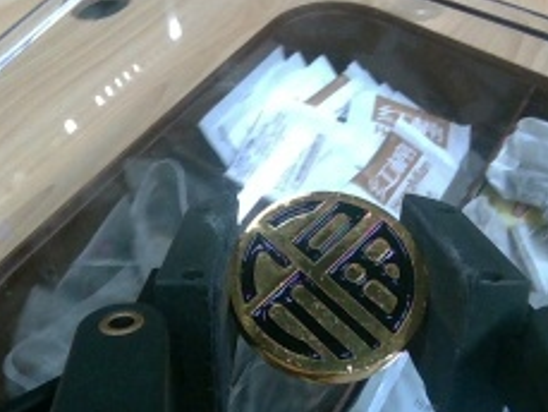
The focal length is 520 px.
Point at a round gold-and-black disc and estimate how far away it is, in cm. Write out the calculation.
Location: (329, 271)
Endpoints: (259, 217), (396, 354)
Size in pixels = sqrt((396 - 259)^2 + (354 - 217)^2) = 194 px
Real size ≈ 3.4 cm
Distance from the camera = focal length * real size / size in pixels = 520 * 3.4 / 194 = 9.1 cm
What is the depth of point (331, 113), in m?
0.27
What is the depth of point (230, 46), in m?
0.35
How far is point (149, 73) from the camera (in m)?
0.34
